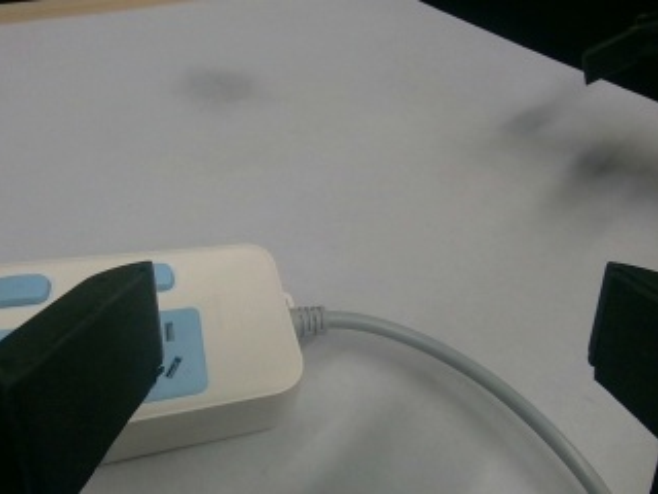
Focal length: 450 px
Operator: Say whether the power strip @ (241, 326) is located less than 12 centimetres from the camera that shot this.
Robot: nope
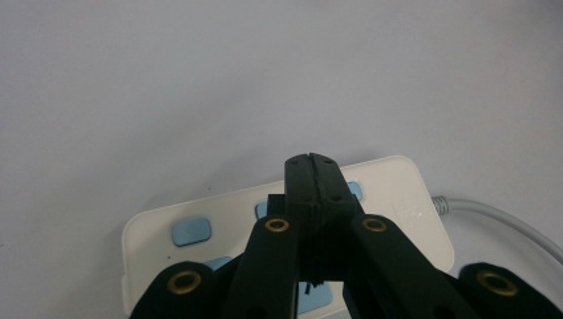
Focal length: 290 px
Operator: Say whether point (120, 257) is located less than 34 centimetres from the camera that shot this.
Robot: yep
